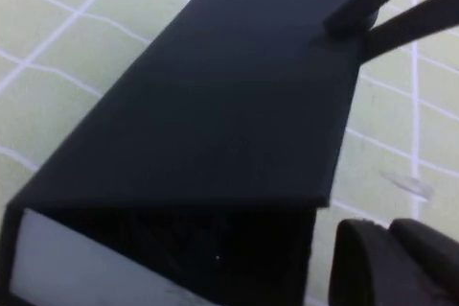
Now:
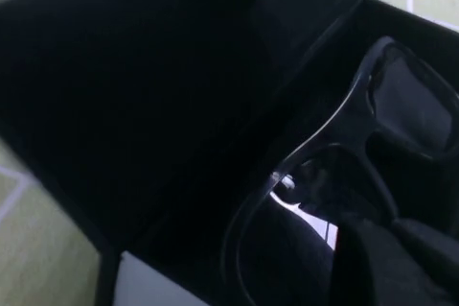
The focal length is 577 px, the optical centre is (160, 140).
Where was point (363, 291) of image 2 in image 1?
on the gripper
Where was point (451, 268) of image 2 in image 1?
on the gripper
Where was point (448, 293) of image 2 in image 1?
on the gripper
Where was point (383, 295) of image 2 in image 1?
on the gripper
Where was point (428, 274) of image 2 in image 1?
on the gripper
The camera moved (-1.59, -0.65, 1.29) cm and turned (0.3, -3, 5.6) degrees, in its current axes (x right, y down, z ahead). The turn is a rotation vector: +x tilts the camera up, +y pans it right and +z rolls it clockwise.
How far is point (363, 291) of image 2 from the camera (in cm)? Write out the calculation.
In image 1: it moves with the camera, so can't triangulate
Depth ≈ 8.7 cm
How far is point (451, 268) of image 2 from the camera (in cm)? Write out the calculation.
In image 1: it moves with the camera, so can't triangulate
Depth ≈ 9.0 cm
